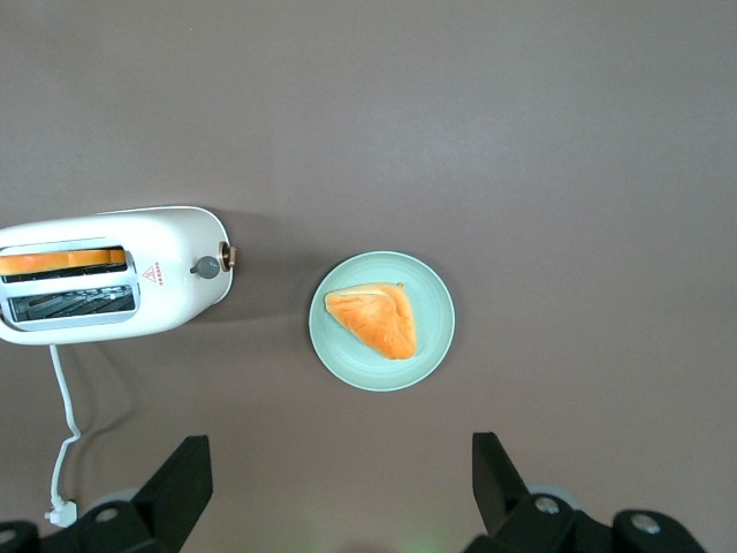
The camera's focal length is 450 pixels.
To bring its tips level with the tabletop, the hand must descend 46.5 cm.
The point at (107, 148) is 0.0 cm above the tabletop.
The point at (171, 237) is 15.1 cm above the tabletop.
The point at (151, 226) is 15.5 cm above the tabletop.
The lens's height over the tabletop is 60.9 cm.
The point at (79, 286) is 15.6 cm above the tabletop.
